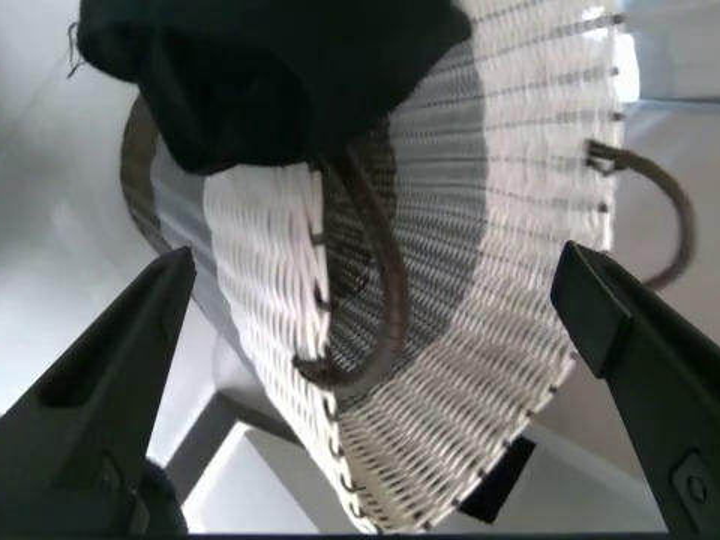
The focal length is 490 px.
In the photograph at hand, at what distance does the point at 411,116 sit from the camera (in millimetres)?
512

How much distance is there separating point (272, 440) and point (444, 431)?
11.50 inches

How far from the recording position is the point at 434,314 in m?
0.540

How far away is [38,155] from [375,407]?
1.548 ft

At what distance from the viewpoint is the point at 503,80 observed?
0.420 metres

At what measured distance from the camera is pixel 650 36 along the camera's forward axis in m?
0.971

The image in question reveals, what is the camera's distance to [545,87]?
39.7 centimetres

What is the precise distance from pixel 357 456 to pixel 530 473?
0.696 metres

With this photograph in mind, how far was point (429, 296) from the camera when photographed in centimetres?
54.9

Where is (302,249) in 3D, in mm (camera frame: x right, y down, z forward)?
(-29, -10, 240)

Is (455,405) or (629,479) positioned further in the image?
(629,479)

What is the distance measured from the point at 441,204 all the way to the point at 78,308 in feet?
1.527

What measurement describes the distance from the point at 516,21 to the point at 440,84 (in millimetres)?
96

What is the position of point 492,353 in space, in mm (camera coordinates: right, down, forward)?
(129, 82, 476)

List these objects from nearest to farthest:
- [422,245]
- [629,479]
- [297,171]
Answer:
1. [297,171]
2. [422,245]
3. [629,479]

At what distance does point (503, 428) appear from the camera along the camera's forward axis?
0.432 meters

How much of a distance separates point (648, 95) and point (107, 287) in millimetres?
1149

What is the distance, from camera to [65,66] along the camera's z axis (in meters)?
0.522

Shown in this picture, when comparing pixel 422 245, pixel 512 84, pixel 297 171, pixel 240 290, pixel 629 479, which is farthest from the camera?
pixel 629 479

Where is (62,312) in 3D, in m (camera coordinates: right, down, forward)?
(-0.374, 0.054, 0.582)

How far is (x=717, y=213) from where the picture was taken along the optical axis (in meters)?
0.921

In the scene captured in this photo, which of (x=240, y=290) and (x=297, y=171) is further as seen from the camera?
(x=240, y=290)
